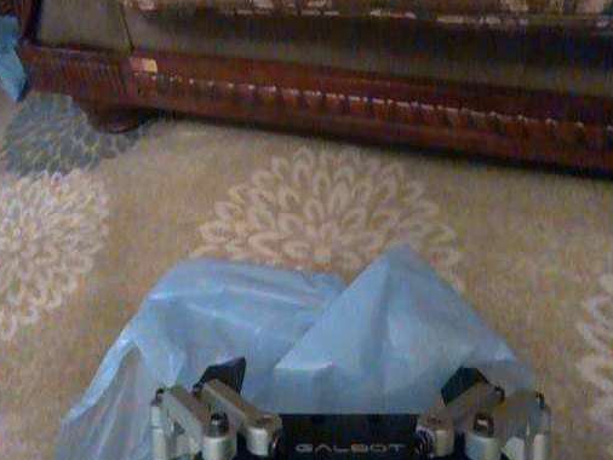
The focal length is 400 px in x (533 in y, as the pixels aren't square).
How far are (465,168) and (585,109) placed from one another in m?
0.203

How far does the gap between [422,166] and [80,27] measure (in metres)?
0.663

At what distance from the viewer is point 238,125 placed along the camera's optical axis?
2.834 ft

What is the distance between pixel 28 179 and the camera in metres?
0.824

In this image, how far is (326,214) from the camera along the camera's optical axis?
27.56 inches

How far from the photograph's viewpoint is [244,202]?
2.414ft

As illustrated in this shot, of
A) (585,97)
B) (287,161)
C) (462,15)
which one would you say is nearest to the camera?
(462,15)

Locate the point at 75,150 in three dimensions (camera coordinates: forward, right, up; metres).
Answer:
(0.872, -0.503, 0.129)

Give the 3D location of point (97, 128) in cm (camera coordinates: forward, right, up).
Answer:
(90.6, -47.3, 17.2)

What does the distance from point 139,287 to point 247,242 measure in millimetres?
182

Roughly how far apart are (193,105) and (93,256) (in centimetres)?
27.0

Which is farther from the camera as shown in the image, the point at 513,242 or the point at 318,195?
the point at 318,195

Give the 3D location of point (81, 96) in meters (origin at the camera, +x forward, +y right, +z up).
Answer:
(0.816, -0.458, 0.204)

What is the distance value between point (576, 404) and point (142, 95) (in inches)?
31.79

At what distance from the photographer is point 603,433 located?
0.460 meters

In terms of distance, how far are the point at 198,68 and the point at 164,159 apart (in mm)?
186

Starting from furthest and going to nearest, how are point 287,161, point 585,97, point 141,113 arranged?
point 141,113 → point 287,161 → point 585,97

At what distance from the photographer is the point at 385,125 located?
662 mm

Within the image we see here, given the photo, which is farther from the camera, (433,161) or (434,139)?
(433,161)

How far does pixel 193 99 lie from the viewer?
2.448ft

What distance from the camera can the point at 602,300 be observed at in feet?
1.829

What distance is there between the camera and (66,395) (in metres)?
0.549

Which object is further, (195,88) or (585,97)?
(195,88)
